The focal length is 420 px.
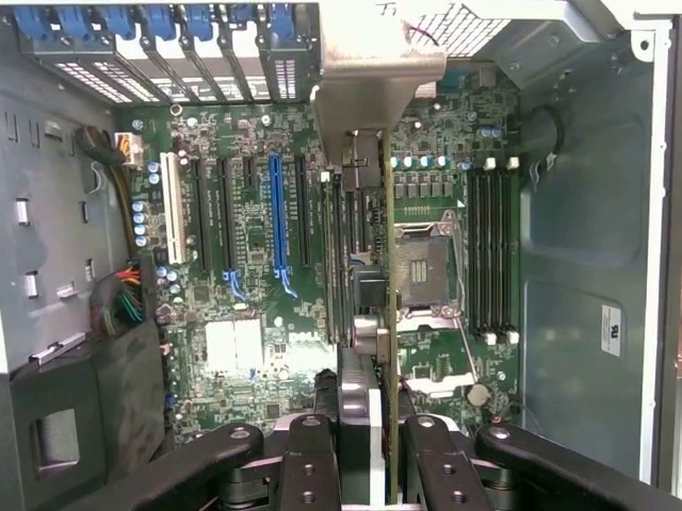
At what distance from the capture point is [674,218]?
0.21 meters

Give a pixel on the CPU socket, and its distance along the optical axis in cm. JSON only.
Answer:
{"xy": [420, 267], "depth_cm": 35.8}

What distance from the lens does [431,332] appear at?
366mm

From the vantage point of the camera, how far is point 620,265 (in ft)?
0.79

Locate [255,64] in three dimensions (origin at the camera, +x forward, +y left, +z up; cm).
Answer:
(25.3, 5.2, 11.9)

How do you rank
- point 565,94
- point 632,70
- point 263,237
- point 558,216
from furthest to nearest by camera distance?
point 263,237
point 558,216
point 565,94
point 632,70

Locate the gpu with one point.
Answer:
[368,309]

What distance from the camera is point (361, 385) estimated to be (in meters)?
0.12

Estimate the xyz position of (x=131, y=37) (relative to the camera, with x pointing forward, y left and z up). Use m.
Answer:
(0.218, 0.110, 0.117)

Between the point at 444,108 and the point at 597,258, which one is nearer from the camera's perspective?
the point at 597,258

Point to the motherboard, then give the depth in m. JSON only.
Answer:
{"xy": [231, 396], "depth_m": 0.355}

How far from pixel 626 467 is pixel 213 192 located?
0.34 metres

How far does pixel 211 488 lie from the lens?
0.295 feet

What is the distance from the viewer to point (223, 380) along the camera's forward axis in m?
0.35

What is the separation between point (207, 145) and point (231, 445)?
28.8 cm

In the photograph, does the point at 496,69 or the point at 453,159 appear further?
the point at 453,159

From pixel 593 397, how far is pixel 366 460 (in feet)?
0.76

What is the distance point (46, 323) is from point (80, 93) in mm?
154

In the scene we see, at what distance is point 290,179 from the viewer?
341 millimetres

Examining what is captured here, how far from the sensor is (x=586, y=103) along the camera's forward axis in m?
0.27
